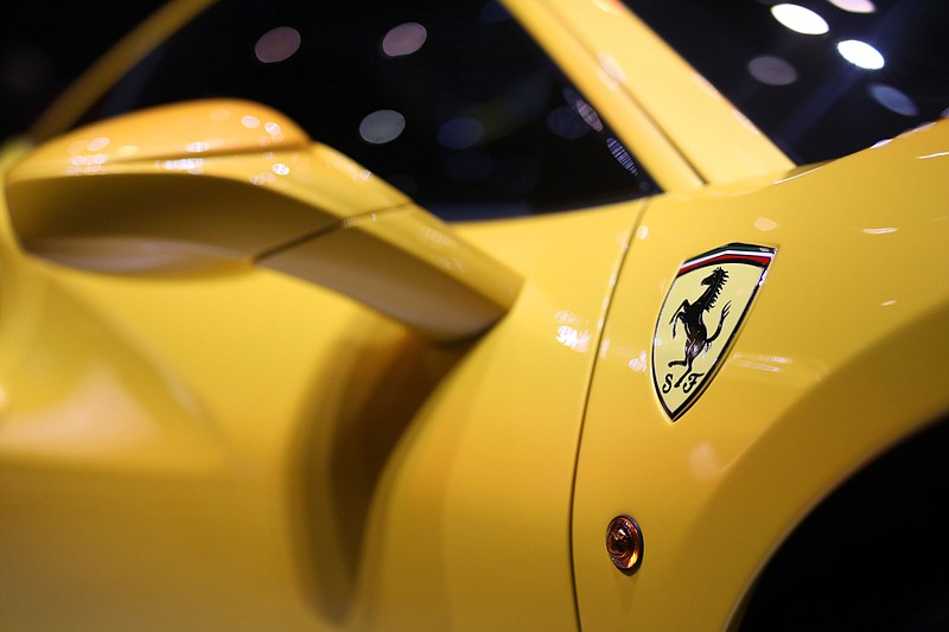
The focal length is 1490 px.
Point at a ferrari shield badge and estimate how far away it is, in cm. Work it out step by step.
Pixel: (702, 319)
Endpoints: (662, 404), (743, 243)
Apparent span = √((743 − 662)² + (404 − 243)²) = 180 px
Actual span ≈ 15.5 cm
Distance = focal length × actual span / apparent span = 1490 × 15.5 / 180 = 128.3 cm
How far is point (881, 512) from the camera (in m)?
1.239
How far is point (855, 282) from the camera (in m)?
1.184
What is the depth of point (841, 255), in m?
1.210
